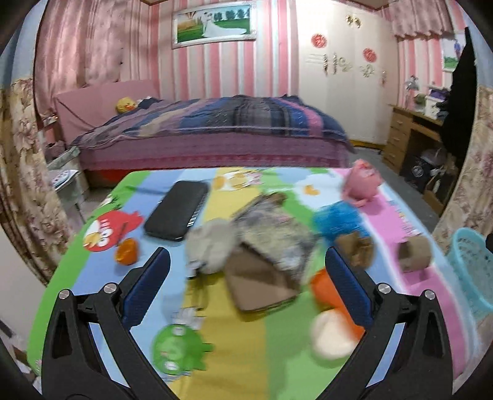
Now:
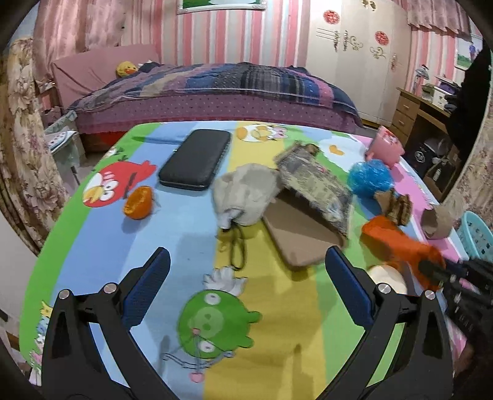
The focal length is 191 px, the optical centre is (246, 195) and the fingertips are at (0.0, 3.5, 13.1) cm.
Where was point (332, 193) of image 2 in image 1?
[290, 242]
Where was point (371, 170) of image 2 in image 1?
[333, 214]
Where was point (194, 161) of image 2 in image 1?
[173, 215]
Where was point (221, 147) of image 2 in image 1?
[197, 200]
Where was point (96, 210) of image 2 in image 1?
[94, 254]
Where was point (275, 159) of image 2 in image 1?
[233, 216]
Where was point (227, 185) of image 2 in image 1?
[196, 239]
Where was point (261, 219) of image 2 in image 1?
[222, 268]
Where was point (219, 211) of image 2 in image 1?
[188, 261]
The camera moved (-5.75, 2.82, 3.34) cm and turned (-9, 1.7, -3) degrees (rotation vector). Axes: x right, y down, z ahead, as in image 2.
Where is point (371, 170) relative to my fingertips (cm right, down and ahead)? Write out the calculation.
Same point in image 1: (333, 214)
Lens distortion: too large to triangulate
Depth: about 22.4 cm
Right of the camera: about 17.5 cm
Down from the camera: about -3.6 cm
Offset = (right, down, depth) - fingertips = (17.5, -3.6, 22.4) - (0.0, 3.5, 13.1) = (17.5, -7.1, 9.3) cm
Would the fingertips close on that exact spot? no
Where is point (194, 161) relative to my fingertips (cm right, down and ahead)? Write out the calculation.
Same point in image 1: (173, 215)
Lens distortion: too large to triangulate
Depth: about 27.1 cm
Right of the camera: about -7.6 cm
Down from the camera: about -5.0 cm
Offset = (right, down, depth) - fingertips = (-7.6, -5.0, 27.1) - (0.0, 3.5, 13.1) = (-7.6, -8.5, 14.0) cm
Would the fingertips close on that exact spot? no
